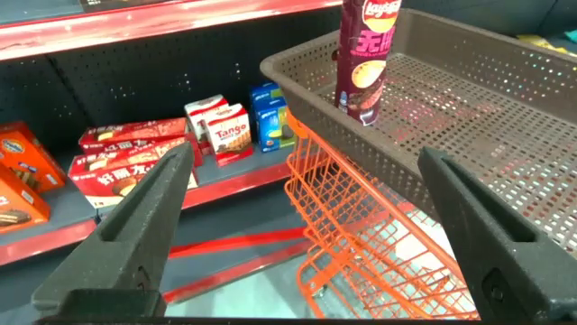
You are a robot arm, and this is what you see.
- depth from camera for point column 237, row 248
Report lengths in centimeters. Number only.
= 101.6
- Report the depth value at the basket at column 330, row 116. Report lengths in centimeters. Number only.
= 34.6
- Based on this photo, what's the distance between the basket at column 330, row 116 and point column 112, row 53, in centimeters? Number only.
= 54.9
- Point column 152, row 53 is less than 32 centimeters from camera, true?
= nope
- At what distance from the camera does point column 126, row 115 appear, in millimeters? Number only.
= 752
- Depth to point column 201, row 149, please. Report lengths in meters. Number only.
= 0.749
